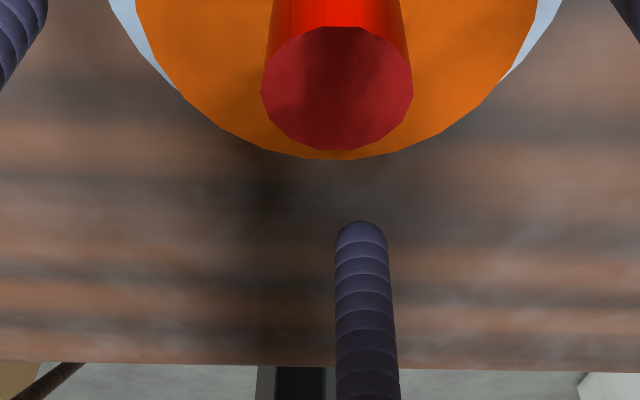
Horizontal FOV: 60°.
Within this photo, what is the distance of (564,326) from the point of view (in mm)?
271

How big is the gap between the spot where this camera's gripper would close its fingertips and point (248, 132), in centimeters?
2.4

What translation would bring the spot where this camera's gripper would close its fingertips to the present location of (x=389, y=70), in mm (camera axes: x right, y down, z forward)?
(14, 14, -46)

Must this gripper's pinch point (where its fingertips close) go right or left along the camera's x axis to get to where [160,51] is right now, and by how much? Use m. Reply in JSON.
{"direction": "left", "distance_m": 0.031}

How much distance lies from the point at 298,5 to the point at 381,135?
2.7 centimetres

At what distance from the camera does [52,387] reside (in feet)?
4.326

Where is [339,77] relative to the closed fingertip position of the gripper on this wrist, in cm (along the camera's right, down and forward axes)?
(0.6, 1.5, -4.5)

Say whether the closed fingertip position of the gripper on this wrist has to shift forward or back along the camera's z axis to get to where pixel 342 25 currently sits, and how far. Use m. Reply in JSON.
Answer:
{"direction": "back", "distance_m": 0.052}

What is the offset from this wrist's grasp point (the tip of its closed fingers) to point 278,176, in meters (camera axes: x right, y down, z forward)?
(-0.012, 0.027, 0.060)

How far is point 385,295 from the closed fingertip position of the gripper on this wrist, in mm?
70

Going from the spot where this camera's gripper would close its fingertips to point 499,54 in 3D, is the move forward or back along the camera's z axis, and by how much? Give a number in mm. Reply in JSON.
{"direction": "back", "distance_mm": 19}

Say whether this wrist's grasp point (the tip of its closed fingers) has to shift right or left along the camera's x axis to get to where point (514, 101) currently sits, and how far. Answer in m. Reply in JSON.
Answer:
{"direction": "right", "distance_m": 0.063}

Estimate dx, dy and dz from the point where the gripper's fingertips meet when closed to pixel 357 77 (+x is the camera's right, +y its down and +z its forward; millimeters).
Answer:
(9, 15, -45)

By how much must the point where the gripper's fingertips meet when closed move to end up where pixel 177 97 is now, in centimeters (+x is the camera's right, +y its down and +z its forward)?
(-4.1, 0.3, 3.5)

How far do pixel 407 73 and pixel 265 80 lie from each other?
0.023 meters

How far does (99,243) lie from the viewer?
0.743 feet

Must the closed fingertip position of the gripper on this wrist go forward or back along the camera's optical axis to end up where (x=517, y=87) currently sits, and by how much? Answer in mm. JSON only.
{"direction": "forward", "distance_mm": 31}

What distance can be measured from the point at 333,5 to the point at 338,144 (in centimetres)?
2.5

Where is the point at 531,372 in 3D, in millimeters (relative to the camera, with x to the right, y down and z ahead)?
(776, 633, 2040)

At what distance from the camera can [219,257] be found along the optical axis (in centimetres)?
23.3
